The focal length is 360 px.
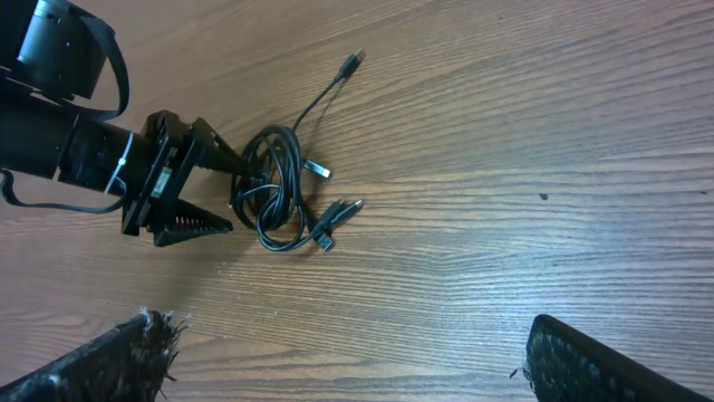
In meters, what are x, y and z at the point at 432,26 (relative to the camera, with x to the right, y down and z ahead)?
(0.088, -0.193, 0.402)

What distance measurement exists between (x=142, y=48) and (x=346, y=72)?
0.546 m

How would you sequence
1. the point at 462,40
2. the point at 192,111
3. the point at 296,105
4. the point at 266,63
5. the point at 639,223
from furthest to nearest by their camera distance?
1. the point at 192,111
2. the point at 266,63
3. the point at 296,105
4. the point at 462,40
5. the point at 639,223

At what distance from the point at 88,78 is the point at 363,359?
0.307 meters

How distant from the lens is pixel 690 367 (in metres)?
0.216

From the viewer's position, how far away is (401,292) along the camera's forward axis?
0.313m

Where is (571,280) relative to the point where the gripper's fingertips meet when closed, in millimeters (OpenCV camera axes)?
(157, 24, 164)

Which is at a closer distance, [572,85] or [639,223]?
[639,223]

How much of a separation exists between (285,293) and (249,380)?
8.9 centimetres

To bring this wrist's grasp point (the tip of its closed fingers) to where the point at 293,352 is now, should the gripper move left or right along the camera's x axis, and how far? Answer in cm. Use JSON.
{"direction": "left", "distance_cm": 5.6}

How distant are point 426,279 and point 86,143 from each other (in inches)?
11.35

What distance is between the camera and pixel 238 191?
0.412 metres

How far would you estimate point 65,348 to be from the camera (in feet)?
1.642

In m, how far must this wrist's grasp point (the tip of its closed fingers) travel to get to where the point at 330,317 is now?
0.251

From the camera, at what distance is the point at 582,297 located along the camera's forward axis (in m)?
0.252

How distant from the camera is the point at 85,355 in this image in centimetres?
6.8

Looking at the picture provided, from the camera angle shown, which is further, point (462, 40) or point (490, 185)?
point (462, 40)

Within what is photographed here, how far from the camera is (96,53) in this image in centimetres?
26.3

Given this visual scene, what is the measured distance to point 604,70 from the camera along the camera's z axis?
11.79 inches

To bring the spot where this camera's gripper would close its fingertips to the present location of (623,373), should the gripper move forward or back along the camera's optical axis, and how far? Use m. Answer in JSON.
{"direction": "back", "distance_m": 0.031}

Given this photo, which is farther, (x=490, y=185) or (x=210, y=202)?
(x=210, y=202)

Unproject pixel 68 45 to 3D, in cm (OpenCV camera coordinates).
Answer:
(-19.8, -10.7, 24.9)

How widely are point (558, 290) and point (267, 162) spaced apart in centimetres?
30.8

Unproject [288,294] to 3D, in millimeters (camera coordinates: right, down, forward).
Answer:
(-66, 96, 364)

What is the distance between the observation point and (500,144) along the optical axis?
12.53 inches

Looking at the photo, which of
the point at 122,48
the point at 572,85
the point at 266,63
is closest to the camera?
the point at 572,85

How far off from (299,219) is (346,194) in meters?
0.055
